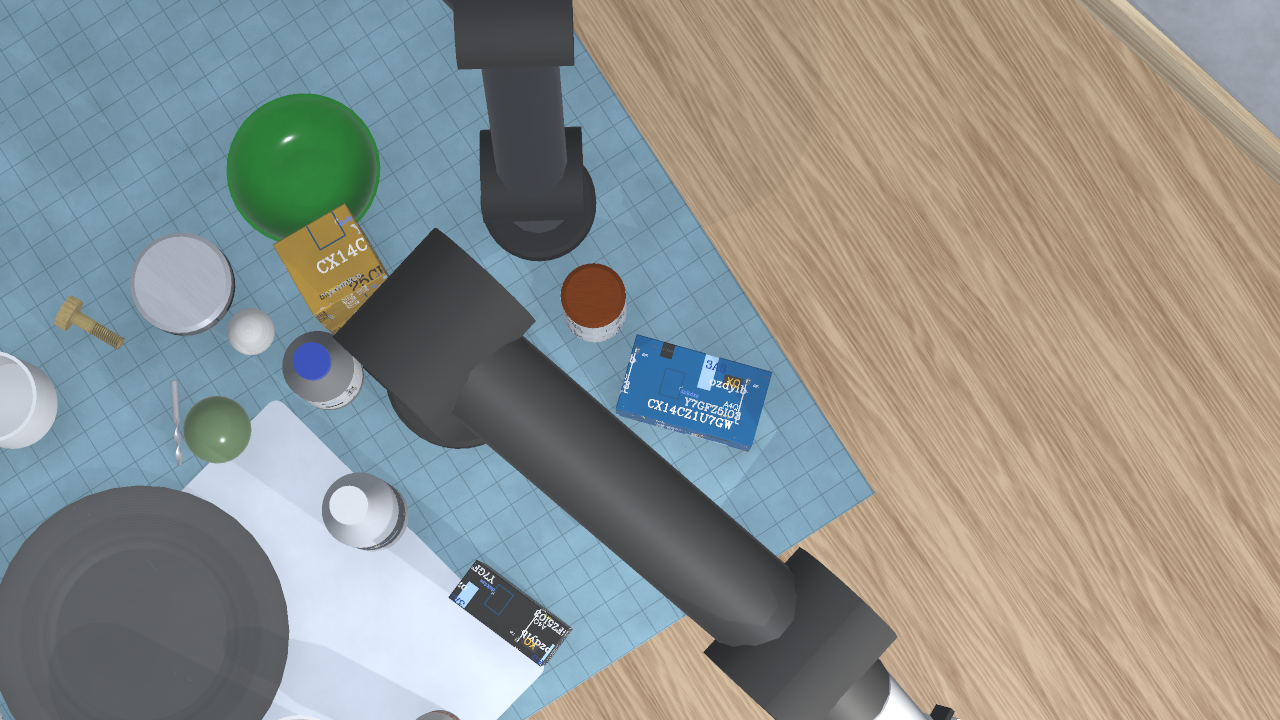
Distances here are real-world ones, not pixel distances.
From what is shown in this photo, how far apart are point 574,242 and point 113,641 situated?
20.20 inches

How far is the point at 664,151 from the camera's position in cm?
336.5

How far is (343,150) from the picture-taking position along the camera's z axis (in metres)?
2.69

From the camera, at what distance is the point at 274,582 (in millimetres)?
2646

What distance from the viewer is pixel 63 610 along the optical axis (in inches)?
104.49

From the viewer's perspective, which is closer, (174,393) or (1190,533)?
(174,393)

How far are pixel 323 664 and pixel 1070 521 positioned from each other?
994mm

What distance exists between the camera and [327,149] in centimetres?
268.9

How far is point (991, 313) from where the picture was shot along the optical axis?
10.994 ft

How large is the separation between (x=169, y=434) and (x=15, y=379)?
13.9 cm

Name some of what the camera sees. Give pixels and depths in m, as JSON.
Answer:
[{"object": "box", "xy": [510, 613], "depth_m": 2.477}]

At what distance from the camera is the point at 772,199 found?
3.36 meters

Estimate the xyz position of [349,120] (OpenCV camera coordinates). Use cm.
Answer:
(-24.5, -20.2, 266.1)

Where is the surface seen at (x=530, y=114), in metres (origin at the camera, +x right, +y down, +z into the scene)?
(-0.080, -0.179, 2.295)

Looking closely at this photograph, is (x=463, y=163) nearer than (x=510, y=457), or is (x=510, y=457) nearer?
(x=510, y=457)

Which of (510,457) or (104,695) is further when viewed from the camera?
(104,695)

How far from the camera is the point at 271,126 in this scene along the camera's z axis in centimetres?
267.3

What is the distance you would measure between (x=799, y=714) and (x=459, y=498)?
0.57 m
